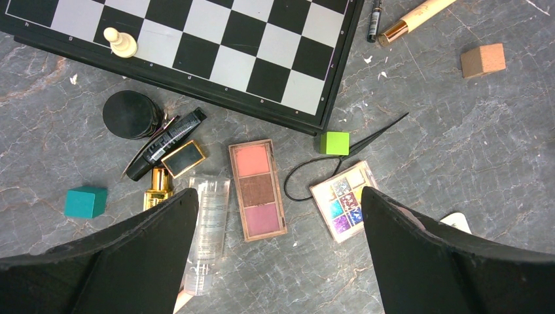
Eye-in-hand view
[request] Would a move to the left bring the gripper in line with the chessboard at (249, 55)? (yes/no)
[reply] Yes
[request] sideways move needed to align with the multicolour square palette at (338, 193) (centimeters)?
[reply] Right by 6.6 centimeters
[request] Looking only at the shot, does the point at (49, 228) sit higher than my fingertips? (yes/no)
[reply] No
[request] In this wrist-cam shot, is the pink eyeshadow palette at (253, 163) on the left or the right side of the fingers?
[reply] Left
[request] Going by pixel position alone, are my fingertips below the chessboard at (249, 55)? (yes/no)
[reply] Yes
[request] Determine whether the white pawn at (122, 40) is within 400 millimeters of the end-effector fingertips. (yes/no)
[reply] Yes
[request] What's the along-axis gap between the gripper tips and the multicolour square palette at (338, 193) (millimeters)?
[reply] 91 millimeters
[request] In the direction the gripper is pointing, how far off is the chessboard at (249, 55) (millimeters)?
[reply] 167 millimeters
